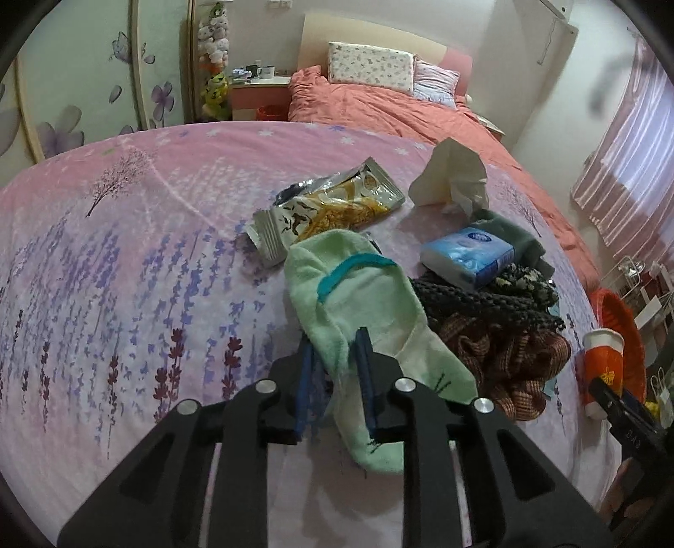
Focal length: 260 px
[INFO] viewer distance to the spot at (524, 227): 0.28 metres
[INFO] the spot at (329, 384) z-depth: 0.14 metres
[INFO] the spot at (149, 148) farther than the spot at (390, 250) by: 0.05 metres
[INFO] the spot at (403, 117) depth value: 1.19 metres
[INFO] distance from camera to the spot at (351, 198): 0.21 metres
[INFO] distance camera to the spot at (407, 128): 1.11 metres
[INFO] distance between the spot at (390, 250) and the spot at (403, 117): 1.33 metres
